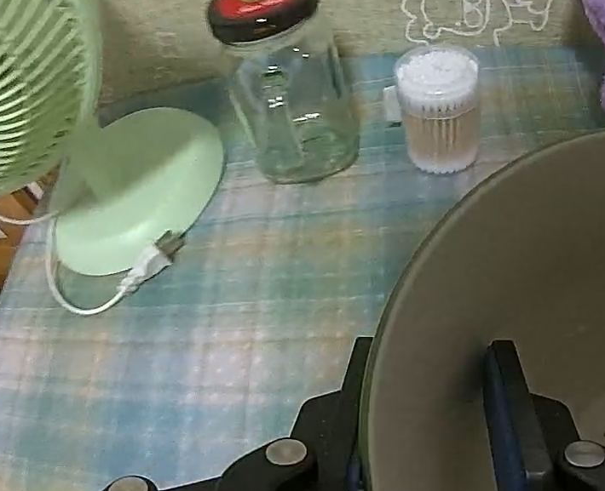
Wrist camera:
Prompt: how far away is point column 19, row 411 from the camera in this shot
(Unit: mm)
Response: about 337mm

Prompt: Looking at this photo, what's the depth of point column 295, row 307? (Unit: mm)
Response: about 326mm

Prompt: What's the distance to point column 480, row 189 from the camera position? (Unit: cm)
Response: about 9.9cm

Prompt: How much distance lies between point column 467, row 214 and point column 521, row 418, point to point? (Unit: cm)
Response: about 4.1cm

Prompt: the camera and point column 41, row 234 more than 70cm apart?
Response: no

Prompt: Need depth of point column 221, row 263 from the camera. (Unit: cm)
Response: about 36.1cm

